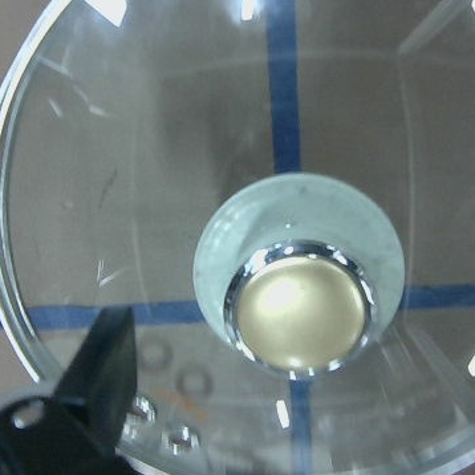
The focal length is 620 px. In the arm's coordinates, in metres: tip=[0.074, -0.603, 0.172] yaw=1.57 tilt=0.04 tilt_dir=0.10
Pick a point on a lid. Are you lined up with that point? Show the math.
Lid: pixel (295, 92)
Going straight down, the gripper lands at: (312, 282)
Gap right in the image ≈ -0.003 m
Gap up in the image ≈ 0.048 m
Image right, in the arm's axes = (cos(yaw), sin(yaw)) = (cos(1.57), sin(1.57)) = (0.001, 1.000)
Image up, in the arm's axes = (-sin(yaw), cos(yaw)) = (-1.000, 0.001)
Move = gap right × image right + gap up × image up = -0.003 × (0.001, 1.000) + 0.048 × (-1.000, 0.001) = (-0.048, -0.003) m
Target = tip + move = (0.074, -0.603) + (-0.048, -0.003) = (0.026, -0.606) m
Length of the move = √((-0.048)² + (-0.003)²) = 0.048 m
Lined up (within 0.02 m)? 0.048 ≥ 0.02, so no
